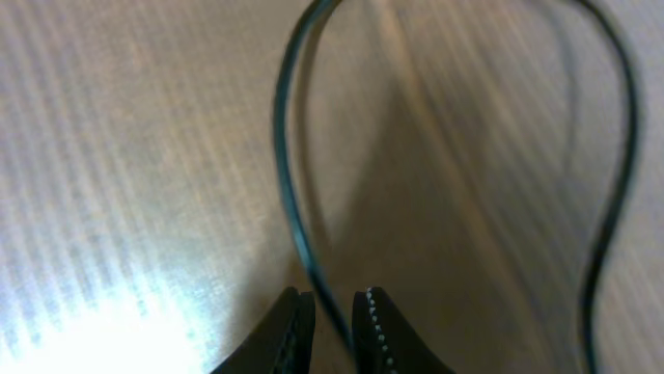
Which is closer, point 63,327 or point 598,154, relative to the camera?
point 63,327

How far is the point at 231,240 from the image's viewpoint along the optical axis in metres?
0.12

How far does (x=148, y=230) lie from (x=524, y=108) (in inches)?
6.29

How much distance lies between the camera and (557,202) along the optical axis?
0.15 meters

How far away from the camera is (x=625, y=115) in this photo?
163 millimetres

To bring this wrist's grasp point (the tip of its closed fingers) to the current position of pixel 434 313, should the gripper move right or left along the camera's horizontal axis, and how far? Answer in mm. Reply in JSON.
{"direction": "right", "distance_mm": 38}

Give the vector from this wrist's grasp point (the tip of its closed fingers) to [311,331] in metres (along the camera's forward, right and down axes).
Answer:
(0.018, -0.007, 0.015)

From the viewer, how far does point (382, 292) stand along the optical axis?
3.45 inches

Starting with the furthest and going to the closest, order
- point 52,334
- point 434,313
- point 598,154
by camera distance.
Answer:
1. point 598,154
2. point 434,313
3. point 52,334

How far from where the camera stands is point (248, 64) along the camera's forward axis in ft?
0.42

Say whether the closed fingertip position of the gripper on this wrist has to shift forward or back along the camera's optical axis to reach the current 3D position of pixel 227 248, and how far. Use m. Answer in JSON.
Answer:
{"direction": "forward", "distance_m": 0.019}

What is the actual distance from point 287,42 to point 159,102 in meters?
0.05

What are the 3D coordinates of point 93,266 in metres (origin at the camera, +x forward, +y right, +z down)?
(0.105, -0.075, 0.025)

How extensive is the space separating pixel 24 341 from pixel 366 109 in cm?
13.3

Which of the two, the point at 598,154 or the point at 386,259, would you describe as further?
the point at 598,154

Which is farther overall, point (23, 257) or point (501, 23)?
point (501, 23)

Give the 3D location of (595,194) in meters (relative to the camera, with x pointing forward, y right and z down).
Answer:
(0.150, 0.118, 0.003)

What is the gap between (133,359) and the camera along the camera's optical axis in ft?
0.34

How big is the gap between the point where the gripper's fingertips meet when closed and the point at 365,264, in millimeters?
31

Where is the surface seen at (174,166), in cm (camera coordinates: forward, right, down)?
(11.5, -5.5, -0.7)

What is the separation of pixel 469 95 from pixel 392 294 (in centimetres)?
9.0

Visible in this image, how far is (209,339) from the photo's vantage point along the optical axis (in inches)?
4.25

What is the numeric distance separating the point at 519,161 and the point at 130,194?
0.15 meters

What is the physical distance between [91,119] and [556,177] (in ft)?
0.60

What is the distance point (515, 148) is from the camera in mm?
146

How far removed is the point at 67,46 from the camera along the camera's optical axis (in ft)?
0.38

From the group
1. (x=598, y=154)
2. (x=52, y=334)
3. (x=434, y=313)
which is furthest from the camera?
(x=598, y=154)
